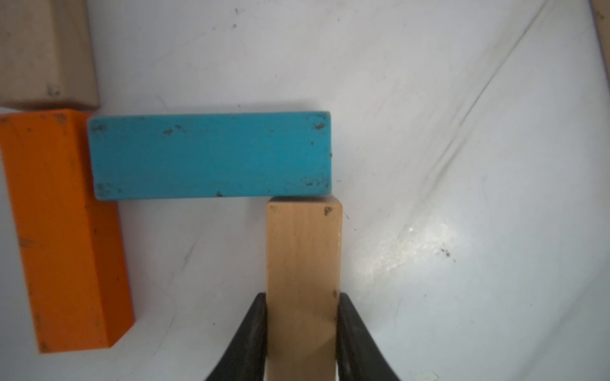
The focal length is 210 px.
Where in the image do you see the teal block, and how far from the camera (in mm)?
(211,155), 78 mm

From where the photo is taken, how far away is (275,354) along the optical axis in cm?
8.2

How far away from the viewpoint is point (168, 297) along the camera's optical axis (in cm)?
9.8

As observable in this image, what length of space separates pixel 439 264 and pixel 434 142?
52 mm

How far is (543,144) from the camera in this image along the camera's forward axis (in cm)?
9.3

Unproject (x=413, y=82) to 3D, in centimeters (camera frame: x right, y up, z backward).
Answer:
(4.6, 4.0, -8.9)

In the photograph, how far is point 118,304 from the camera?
0.302 ft

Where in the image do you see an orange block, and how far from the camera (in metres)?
(66, 231), 0.081 metres

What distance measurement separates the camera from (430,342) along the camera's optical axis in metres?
0.102

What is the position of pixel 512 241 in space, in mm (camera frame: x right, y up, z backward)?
(96, -24, -97)

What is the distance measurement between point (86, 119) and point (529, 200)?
0.617ft

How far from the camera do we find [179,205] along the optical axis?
9.4cm

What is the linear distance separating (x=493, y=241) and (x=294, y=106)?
0.106 metres

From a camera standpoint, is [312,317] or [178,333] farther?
[178,333]

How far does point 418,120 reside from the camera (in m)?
0.091

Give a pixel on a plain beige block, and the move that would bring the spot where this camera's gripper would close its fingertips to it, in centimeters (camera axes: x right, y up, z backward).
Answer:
[303,264], offset (0.1, 2.4, 1.8)

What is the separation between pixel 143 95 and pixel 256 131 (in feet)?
0.175

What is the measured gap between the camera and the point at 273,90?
0.290 ft
